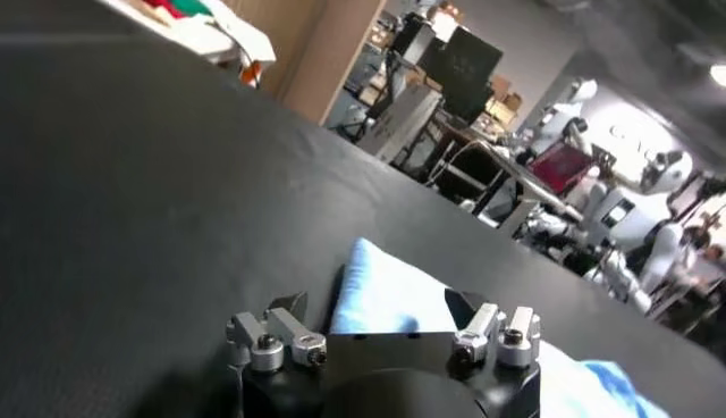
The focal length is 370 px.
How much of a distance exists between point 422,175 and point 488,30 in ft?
17.893

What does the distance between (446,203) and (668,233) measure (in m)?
1.621

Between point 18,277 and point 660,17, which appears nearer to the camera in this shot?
point 18,277

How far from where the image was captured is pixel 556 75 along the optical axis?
6.378 m

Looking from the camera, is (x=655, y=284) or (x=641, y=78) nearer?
(x=655, y=284)

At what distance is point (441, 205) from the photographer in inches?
23.21

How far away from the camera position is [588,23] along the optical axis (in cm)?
600.9

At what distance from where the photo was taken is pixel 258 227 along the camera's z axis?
0.939 feet

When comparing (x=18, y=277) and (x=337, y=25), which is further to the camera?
(x=337, y=25)

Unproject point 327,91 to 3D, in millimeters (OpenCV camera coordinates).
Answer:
(-143, -466, 1462)

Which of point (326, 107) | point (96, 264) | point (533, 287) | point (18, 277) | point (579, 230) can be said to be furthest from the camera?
point (579, 230)

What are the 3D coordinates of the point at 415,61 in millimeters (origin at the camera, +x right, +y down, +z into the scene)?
(407, -1157, 2899)

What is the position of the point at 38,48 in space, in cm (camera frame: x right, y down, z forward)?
(-28.6, -14.2, 32.4)

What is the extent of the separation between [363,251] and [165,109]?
0.790ft

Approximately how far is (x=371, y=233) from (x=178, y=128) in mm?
208

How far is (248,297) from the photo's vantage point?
22.6 cm

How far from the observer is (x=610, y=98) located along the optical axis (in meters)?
6.172

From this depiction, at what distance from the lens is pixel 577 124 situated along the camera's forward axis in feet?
8.521

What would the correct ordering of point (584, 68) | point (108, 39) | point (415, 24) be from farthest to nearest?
point (584, 68) > point (415, 24) > point (108, 39)

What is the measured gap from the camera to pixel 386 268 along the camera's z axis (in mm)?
284

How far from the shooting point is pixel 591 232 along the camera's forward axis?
1890mm

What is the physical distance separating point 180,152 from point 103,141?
5.6 cm

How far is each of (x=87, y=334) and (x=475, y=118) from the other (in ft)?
10.992
